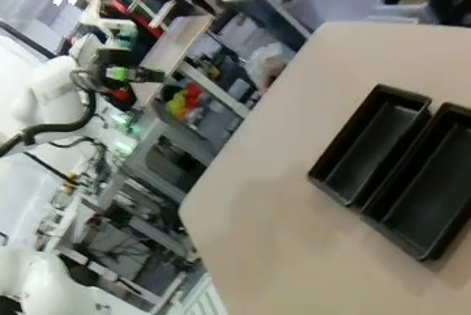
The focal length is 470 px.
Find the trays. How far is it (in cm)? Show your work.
Location: (368, 145)
Edge pixels: (330, 195), (411, 92)
Size in pixels = √((411 - 330)² + (195 - 92)²) = 131 px
True size ≈ 19.4 cm
Distance = focal length × true size / size in pixels = 470 × 19.4 / 131 = 69.6 cm
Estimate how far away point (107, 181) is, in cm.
266.1
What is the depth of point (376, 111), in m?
0.706
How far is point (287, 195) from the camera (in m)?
0.804
